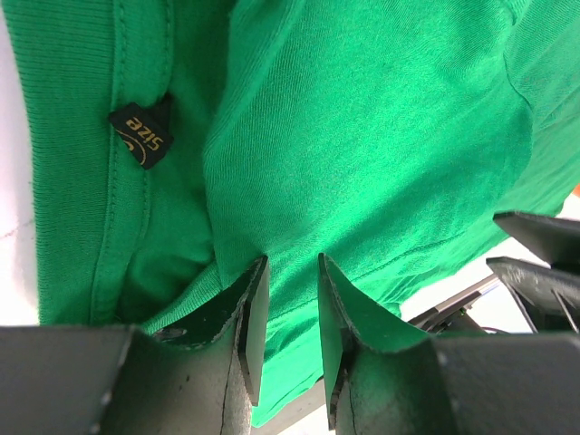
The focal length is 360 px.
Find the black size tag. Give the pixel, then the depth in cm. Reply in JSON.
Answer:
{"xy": [142, 134], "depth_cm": 7.9}

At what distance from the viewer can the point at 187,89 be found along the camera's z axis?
3.22 inches

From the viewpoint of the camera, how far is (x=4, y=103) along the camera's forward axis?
0.07 meters

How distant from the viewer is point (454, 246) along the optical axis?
0.33 meters

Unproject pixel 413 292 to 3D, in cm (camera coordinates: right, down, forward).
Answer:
(10.8, 6.7, 32.3)

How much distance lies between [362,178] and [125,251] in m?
0.09

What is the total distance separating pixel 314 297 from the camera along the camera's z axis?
0.591ft

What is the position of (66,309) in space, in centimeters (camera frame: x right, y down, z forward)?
(-6.6, 2.6, 10.1)

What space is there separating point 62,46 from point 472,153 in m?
0.18

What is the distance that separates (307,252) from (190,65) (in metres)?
0.10

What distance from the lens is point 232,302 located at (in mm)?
93

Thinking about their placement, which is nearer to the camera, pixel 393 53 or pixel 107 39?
pixel 107 39

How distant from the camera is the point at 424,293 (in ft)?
1.34

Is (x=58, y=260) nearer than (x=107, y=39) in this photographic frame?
No

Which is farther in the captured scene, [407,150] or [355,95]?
[407,150]

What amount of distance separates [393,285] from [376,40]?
0.710 feet

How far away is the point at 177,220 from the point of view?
10.8cm

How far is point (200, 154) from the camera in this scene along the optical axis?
9.6 centimetres
